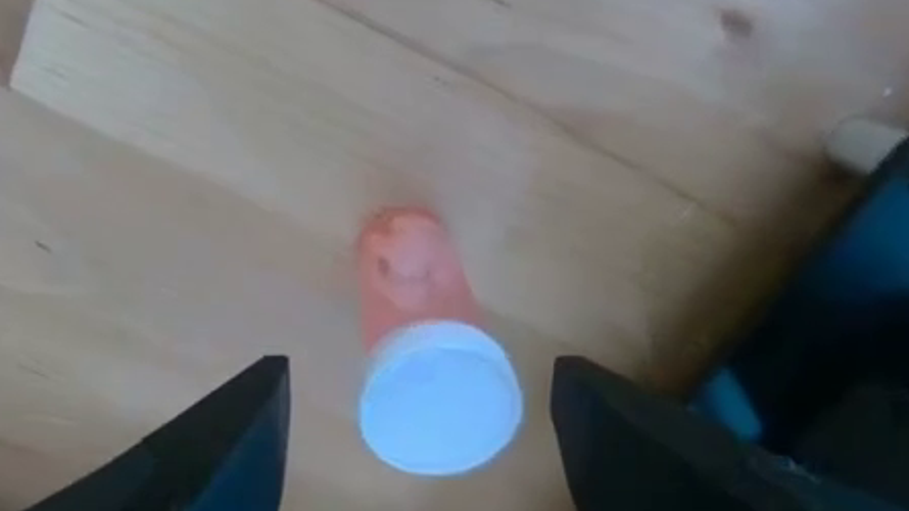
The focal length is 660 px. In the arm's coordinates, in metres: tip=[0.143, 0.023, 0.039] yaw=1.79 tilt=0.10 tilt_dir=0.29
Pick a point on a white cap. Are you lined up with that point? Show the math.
White cap: at (419, 360)
Going straight down, the gripper lands at: (434, 375)
Offset right in the image ≈ -0.004 m
Offset up in the image ≈ 0.010 m
Image right, in the arm's axes = (cos(yaw), sin(yaw)) = (cos(1.79), sin(1.79)) = (-0.217, 0.976)
Image up, in the arm's axes = (-sin(yaw), cos(yaw)) = (-0.976, -0.217)
Move = offset right * image right + offset up * image up = -0.004 * (-0.217, 0.976) + 0.010 * (-0.976, -0.217) = (-0.009, -0.006) m
Target = tip + move = (0.143, 0.023) + (-0.009, -0.006) = (0.134, 0.017) m
Length of the move = sqrt((-0.009)^2 + (-0.006)^2) = 0.011 m
Lined up (within 0.02 m)? 0.011 < 0.02, so yes
